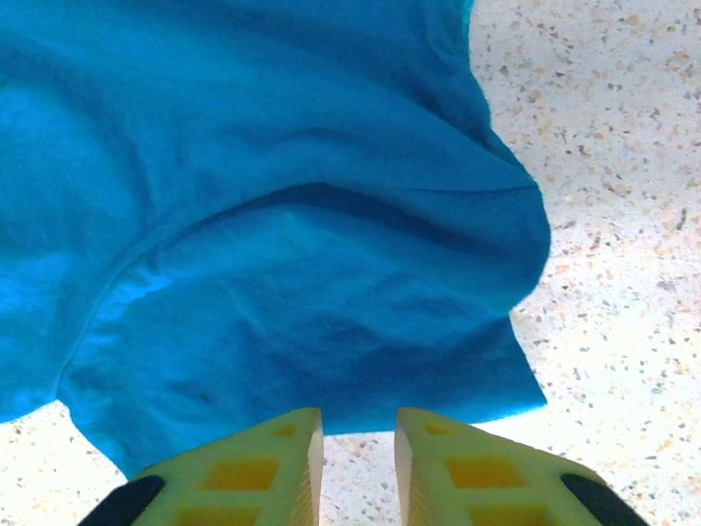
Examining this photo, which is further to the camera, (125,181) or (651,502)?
(651,502)

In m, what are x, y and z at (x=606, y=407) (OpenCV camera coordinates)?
(0.104, 0.059, 0.176)

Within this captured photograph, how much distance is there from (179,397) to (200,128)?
10.4 centimetres

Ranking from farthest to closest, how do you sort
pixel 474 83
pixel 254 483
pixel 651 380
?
pixel 651 380
pixel 474 83
pixel 254 483

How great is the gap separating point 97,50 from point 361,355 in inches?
5.68

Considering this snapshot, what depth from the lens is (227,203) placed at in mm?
160

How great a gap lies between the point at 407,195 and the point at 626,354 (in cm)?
11.0

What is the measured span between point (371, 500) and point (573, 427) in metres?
0.09

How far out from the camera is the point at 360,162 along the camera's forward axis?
153mm

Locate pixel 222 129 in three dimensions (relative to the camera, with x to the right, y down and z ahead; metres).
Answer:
(-0.045, -0.047, 0.156)

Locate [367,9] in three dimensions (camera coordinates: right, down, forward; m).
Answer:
(0.006, -0.085, 0.148)

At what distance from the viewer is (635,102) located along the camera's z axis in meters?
0.16

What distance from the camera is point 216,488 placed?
67 millimetres

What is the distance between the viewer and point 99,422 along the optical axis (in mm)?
175

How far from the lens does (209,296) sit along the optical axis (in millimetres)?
166

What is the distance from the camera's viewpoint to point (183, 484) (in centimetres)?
6.1

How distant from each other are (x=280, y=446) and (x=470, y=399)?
0.11 meters

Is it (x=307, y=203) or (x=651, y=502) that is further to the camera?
(x=651, y=502)

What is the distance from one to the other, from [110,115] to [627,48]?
184 mm

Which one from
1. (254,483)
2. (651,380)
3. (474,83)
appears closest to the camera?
(254,483)

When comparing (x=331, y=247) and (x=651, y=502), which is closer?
(x=331, y=247)

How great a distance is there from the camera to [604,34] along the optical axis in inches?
5.98

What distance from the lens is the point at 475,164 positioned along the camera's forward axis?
0.474 feet
